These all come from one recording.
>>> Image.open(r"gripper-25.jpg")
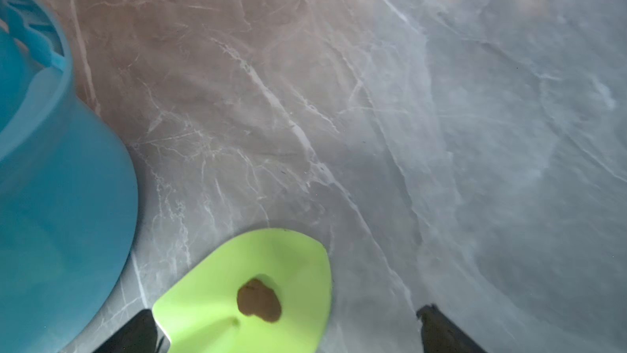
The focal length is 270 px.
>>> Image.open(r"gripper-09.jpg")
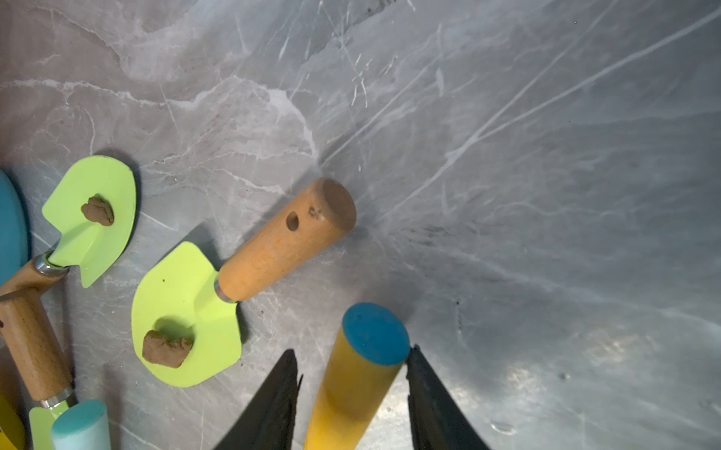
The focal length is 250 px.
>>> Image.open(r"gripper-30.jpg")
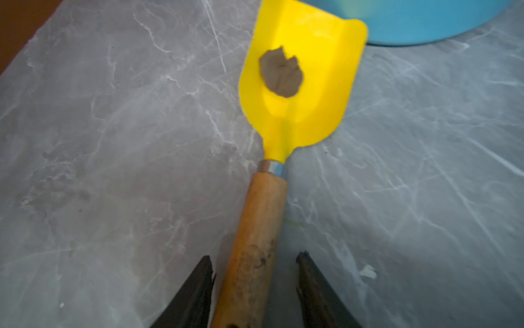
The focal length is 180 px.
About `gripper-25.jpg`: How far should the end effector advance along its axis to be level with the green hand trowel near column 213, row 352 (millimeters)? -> 25 mm
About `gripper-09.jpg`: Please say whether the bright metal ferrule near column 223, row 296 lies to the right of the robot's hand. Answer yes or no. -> No
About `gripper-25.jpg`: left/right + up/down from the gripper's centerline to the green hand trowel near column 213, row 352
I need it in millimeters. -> 41 mm to the left, then 58 mm down
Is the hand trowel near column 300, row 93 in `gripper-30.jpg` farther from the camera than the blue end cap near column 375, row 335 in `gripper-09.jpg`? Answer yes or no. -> Yes
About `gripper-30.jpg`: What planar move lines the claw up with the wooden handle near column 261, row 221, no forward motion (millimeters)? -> 2 mm to the right, then 20 mm up
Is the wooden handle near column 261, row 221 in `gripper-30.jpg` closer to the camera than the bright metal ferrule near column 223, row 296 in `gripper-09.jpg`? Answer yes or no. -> Yes
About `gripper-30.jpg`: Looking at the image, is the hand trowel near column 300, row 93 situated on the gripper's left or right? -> Right
